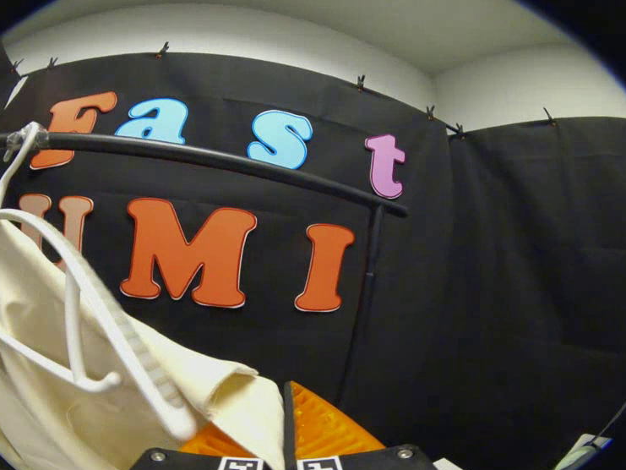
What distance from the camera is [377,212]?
0.377 metres

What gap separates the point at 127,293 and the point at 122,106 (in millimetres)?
723

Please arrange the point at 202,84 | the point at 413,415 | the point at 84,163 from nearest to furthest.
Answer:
the point at 84,163, the point at 202,84, the point at 413,415

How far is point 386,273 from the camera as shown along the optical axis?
988 millimetres

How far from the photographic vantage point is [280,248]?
2.800ft

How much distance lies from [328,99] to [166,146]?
3.166 feet

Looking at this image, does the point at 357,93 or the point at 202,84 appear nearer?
the point at 202,84

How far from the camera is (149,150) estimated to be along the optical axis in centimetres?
19.9

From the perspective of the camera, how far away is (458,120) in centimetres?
141.0

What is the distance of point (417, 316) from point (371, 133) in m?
0.870

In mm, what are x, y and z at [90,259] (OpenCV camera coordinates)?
(-667, 65, 612)

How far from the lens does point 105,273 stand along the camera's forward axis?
64.3cm

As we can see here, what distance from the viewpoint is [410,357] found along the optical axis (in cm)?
99.8

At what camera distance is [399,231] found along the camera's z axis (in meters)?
1.029

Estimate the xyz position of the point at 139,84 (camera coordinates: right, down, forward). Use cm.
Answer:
(-58.8, -65.4, 68.3)

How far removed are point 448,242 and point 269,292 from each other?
0.838 meters

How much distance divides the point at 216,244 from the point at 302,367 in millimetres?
549

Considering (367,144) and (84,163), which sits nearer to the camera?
(84,163)

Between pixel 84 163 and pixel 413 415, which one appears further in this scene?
pixel 413 415

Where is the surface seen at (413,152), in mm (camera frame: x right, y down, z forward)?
(460, -428, 1119)

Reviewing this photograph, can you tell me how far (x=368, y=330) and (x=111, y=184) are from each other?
1.056 m

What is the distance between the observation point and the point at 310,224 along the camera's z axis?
0.901m

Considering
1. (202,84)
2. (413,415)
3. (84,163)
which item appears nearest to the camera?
(84,163)
